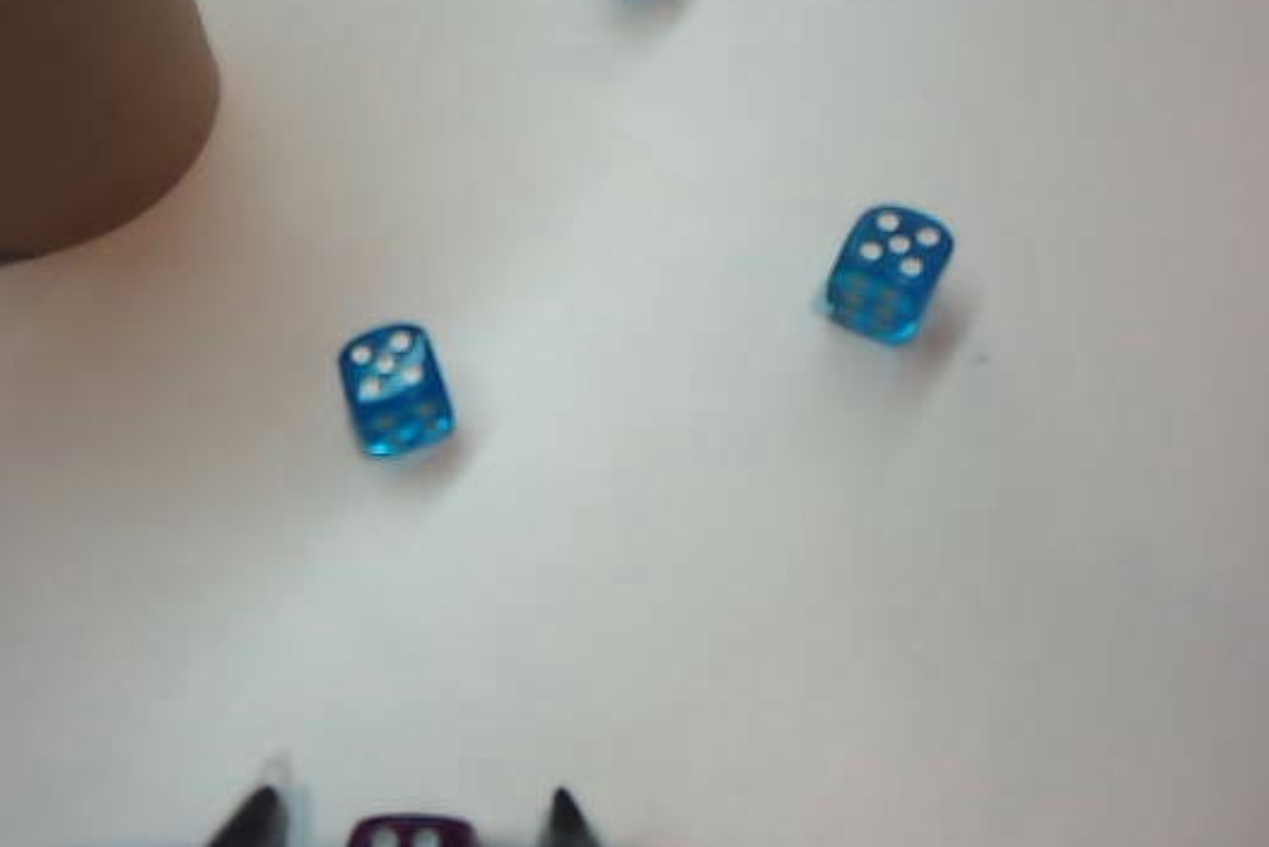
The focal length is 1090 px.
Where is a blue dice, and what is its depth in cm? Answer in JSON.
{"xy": [896, 252], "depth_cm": 12.9}
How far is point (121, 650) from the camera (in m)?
0.128
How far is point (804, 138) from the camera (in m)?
0.154
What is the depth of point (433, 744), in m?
0.119
